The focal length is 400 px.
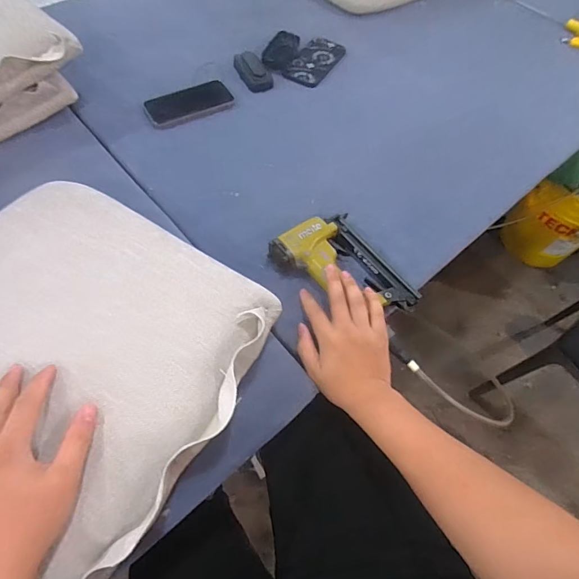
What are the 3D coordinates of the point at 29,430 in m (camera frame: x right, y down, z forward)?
(-0.232, 0.126, 0.357)

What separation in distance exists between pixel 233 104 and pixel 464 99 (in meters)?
0.488

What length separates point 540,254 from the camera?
5.168 ft

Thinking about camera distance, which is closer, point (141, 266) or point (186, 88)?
point (141, 266)

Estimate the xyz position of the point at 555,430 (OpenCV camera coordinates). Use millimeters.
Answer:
(919, 488, 1377)

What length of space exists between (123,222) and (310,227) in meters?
0.253

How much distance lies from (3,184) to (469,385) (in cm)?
138.2

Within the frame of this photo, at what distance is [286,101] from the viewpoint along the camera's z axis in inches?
31.33

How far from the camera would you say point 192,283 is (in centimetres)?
47.6

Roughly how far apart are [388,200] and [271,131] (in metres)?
0.260

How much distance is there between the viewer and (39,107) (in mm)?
680

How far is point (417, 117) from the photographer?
2.619 feet

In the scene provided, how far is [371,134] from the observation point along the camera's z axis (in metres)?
0.761

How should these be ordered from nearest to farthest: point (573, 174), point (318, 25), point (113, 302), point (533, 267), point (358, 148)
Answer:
point (113, 302)
point (358, 148)
point (318, 25)
point (573, 174)
point (533, 267)

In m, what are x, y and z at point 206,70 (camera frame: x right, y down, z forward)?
(-0.174, -0.457, 0.833)

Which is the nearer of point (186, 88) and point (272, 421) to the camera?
point (272, 421)

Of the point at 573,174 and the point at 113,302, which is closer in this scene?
the point at 113,302

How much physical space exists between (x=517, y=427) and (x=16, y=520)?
1.412 metres

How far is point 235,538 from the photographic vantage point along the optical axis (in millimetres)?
659

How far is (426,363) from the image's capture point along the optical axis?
1.398m

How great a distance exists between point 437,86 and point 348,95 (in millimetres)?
216

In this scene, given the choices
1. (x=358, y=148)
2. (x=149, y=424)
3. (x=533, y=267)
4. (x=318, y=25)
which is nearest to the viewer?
(x=149, y=424)

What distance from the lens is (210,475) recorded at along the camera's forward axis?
0.449 m
